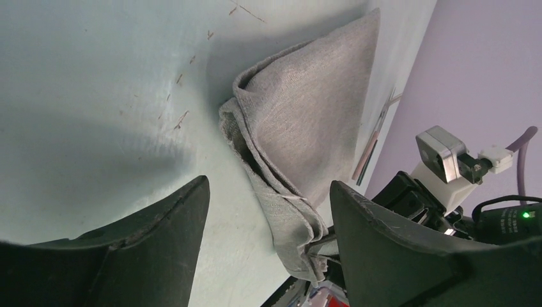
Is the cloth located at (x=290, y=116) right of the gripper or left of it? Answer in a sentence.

It's right for the cloth.

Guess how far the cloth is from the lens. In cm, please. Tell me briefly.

About 22.2 centimetres from the camera.

